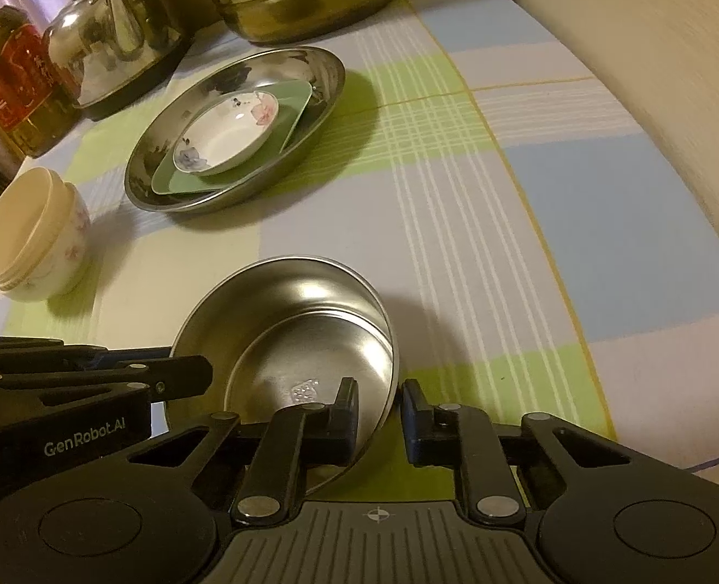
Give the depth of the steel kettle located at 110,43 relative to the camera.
The depth is 16.4 inches.
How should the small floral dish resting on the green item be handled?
Gently, keeping it level
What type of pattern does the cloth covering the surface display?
Checks and stripes
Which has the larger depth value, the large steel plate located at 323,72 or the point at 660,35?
The large steel plate located at 323,72 is the farther one.
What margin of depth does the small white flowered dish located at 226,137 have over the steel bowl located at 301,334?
Around 5.8 inches deeper.
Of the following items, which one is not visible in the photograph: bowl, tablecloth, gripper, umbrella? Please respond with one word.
Umbrella
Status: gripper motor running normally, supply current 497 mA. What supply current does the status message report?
497 mA
